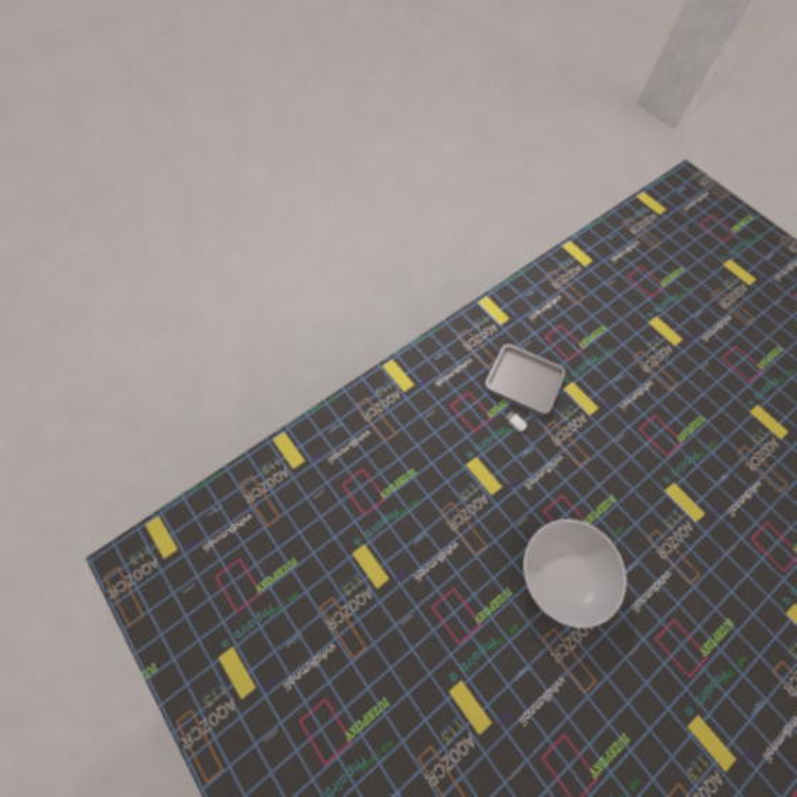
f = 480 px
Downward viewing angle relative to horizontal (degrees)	66°
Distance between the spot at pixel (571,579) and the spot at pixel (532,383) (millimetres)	316 mm
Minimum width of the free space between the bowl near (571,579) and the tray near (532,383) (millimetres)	179 mm
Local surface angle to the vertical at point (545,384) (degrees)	89°
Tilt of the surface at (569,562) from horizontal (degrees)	0°
